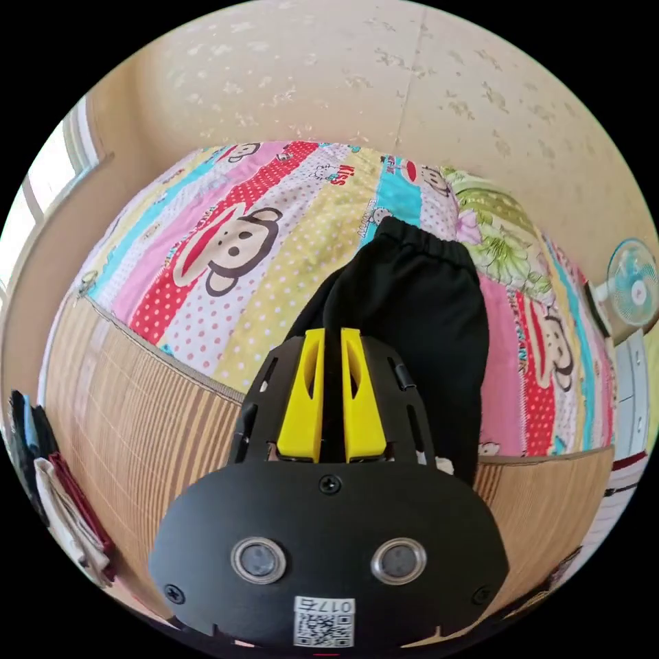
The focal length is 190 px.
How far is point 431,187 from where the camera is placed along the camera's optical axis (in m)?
0.386

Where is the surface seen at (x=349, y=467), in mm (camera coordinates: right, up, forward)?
(6, -39, 49)

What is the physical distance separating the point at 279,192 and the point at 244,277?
0.782 feet

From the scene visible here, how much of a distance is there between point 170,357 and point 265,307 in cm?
14.0

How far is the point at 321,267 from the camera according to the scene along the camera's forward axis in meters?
0.247

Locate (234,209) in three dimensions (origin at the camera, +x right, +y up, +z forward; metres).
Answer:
(-0.191, 0.253, 0.307)

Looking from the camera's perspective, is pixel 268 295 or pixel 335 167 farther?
pixel 335 167

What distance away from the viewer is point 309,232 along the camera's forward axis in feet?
0.905

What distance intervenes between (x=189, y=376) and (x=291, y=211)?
1.006 feet

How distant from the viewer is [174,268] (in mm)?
247

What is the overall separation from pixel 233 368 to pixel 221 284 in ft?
0.400

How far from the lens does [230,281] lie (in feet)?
0.773

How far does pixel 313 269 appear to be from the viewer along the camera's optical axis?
0.245 metres

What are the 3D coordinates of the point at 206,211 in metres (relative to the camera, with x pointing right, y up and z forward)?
(-0.266, 0.266, 0.310)

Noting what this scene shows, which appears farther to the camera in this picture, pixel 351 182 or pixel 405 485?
pixel 351 182

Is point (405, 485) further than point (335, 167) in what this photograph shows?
No

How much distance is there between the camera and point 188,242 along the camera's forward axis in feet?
0.887

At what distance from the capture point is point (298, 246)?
0.861ft

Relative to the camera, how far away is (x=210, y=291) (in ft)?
0.753

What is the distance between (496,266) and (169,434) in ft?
1.942

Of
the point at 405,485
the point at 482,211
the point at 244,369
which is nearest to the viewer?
the point at 405,485

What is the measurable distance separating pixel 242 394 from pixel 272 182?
17.79 inches

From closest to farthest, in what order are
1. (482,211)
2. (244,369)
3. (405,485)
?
(405,485)
(244,369)
(482,211)
